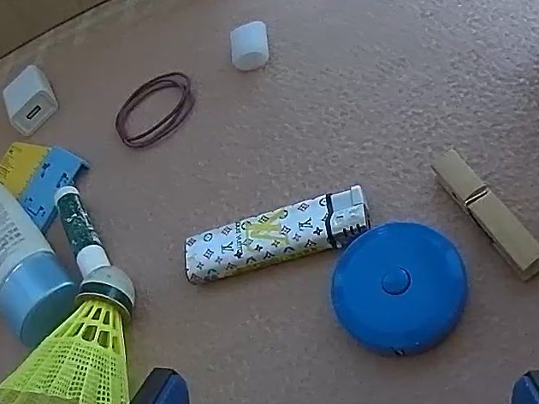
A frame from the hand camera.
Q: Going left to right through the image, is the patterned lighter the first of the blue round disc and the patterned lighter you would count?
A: Yes.
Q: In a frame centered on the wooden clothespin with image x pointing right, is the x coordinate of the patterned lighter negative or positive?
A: Negative.
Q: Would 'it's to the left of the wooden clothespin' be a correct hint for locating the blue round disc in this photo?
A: Yes.
